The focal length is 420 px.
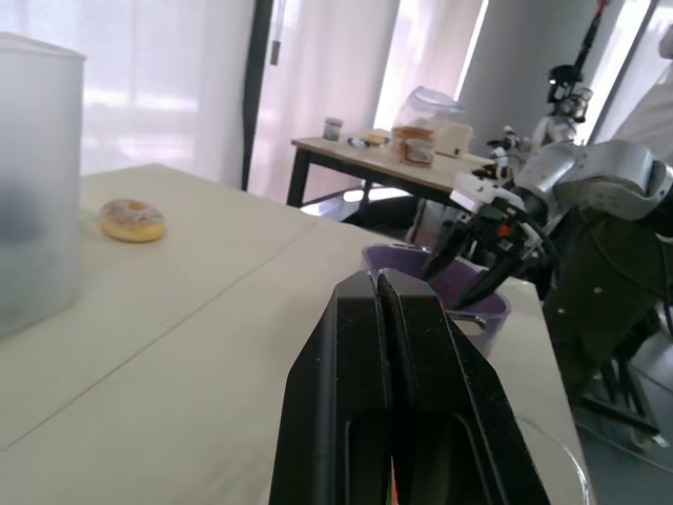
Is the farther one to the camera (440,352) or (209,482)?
(209,482)

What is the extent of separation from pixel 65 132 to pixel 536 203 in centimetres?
43.6

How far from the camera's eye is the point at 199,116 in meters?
1.082

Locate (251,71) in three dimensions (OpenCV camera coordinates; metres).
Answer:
(-0.259, -0.548, 1.236)

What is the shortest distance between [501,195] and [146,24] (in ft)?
2.789

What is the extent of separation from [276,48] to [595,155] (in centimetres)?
115.6

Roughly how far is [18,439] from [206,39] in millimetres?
1018

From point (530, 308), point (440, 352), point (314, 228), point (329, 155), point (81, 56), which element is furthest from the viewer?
point (329, 155)

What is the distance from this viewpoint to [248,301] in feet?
1.512

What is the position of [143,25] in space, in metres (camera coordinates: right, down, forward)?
(-0.407, -0.476, 0.854)

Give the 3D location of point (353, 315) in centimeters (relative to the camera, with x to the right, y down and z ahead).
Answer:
(0.3, 1.0, 7.0)

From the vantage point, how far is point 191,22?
964 millimetres

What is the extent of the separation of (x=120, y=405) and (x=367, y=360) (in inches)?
11.85

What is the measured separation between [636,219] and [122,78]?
920 mm

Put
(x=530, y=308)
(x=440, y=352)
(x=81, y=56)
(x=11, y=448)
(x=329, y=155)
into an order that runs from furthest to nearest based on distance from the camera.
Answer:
(x=329, y=155), (x=530, y=308), (x=81, y=56), (x=11, y=448), (x=440, y=352)

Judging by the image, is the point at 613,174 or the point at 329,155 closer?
the point at 613,174

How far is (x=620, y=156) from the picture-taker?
0.388m

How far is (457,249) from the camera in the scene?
0.413 meters

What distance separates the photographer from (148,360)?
345mm

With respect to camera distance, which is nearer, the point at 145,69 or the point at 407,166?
the point at 145,69

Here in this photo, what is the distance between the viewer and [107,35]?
2.586 ft

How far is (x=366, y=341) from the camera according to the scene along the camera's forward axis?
2.54 inches

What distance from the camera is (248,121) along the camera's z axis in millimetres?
1296
